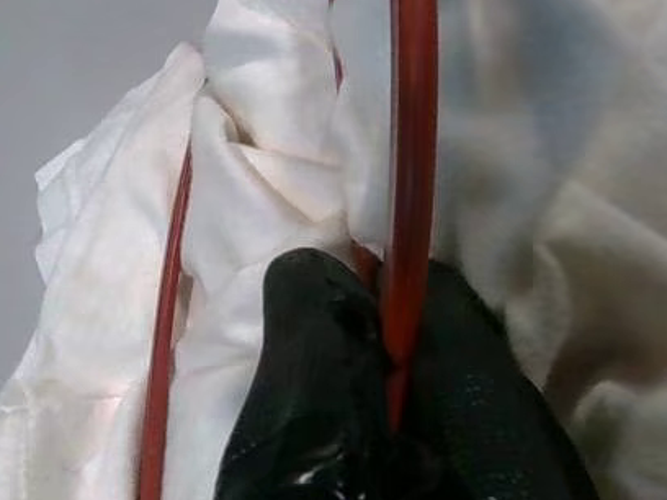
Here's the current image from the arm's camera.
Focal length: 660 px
Does the camera see pixel (156, 208) at a greater distance than pixel (638, 316)? Yes or no?
Answer: yes
What's the depth to pixel (237, 486) in millimeters?
Answer: 62
Seen from the camera, which is farther off, pixel (252, 162) or pixel (548, 40)?
Answer: pixel (252, 162)
I want to know how far pixel (638, 443) is from the camera. Report lengths in millimeters.
Answer: 73
